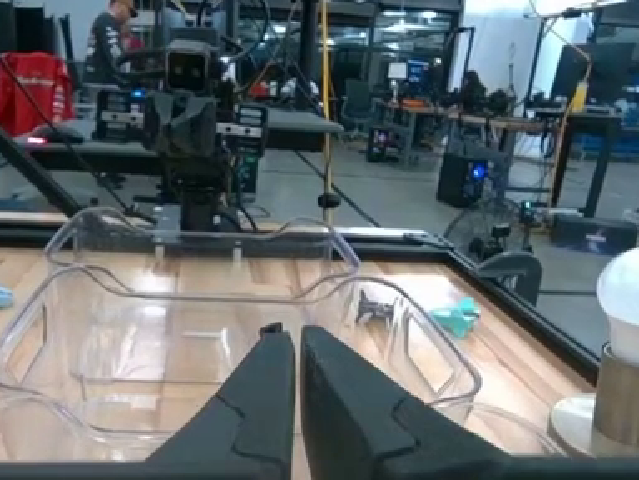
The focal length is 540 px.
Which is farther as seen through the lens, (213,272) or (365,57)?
(365,57)

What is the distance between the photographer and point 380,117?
4985 mm

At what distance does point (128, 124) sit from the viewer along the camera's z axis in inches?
22.65

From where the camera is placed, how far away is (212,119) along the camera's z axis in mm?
547

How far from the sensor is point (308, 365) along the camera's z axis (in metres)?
0.090

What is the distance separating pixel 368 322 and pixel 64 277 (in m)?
0.333

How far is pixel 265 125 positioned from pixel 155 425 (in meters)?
0.341

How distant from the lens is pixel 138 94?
0.576 metres

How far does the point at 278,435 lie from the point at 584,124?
4100 millimetres

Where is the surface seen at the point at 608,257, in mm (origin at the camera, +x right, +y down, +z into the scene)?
(1776, 113, 3595)

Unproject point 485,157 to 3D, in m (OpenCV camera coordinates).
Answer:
(1.100, -0.554, 3.834)

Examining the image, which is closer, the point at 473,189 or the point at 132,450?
the point at 132,450

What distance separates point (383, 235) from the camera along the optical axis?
86.3cm

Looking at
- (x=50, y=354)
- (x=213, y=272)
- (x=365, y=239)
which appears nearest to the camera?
(x=50, y=354)

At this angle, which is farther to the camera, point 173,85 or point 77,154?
point 77,154

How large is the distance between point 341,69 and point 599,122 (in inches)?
83.65

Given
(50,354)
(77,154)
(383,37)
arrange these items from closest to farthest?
(50,354)
(77,154)
(383,37)

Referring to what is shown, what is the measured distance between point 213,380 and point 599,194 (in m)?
3.906

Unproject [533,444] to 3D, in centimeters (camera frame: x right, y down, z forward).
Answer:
(16.0, 15.5, 42.7)

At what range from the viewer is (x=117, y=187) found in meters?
1.138

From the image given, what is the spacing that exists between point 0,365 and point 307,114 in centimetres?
128.8

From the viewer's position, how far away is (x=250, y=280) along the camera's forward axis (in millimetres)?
674

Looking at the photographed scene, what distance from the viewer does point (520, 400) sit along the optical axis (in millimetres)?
485
